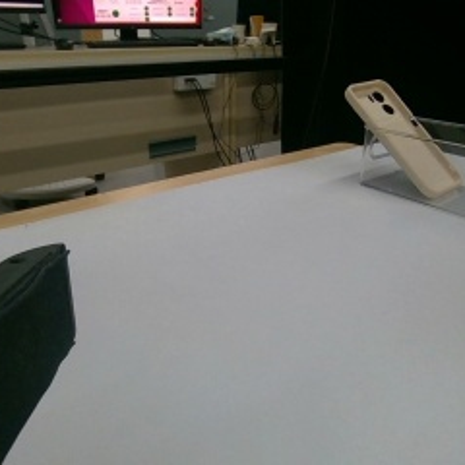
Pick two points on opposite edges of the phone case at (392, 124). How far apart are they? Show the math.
Physical size ~ 17.2 cm
Edges: (360, 84), (448, 192)
Size in the image = sqrt((448 - 360)**2 + (192 - 84)**2) = 139 px
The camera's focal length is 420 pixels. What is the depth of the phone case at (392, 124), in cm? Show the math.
Distance from the camera = focal length * physical size / size in the image = 420 * 17.2 / 139 = 52.0 cm
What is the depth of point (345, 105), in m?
1.510
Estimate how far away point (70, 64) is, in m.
1.344
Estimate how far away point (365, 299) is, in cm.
30.0
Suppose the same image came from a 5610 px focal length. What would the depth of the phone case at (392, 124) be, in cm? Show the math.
Distance from the camera = focal length * physical size / size in the image = 5610 * 17.2 / 139 = 694.2 cm
